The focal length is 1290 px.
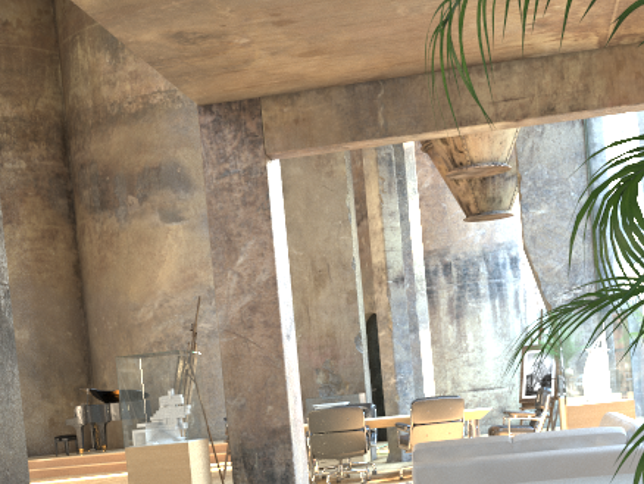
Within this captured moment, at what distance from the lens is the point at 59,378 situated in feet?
90.5

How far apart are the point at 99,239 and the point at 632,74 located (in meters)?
17.0

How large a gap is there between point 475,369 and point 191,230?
6.35 metres

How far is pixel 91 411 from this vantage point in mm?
24648

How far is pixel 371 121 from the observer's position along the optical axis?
1234 centimetres

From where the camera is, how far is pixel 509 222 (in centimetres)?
2568

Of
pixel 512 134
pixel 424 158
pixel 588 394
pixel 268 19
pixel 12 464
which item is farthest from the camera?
pixel 588 394

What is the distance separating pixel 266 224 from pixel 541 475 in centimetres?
623

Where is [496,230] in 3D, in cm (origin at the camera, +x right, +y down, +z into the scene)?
(336, -19, 2561)

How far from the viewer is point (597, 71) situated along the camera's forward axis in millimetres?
12060

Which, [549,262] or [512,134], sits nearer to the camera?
[512,134]

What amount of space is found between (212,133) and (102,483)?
29.1ft

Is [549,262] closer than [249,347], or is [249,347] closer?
[249,347]

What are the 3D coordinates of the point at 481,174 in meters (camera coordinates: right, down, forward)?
(2.04, -0.83, 17.11)

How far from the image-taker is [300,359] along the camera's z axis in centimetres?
1925

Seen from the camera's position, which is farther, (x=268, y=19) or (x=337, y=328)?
(x=337, y=328)

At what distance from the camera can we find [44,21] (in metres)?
28.9

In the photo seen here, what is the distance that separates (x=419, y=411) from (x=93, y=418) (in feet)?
39.5

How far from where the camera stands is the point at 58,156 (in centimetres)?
2858

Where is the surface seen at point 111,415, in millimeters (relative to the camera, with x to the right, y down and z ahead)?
(-4093, 3322, 24805)

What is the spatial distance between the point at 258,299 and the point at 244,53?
2.45 metres

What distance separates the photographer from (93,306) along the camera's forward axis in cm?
2754

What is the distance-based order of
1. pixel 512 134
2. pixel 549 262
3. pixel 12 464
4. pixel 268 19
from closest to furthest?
pixel 12 464
pixel 268 19
pixel 512 134
pixel 549 262
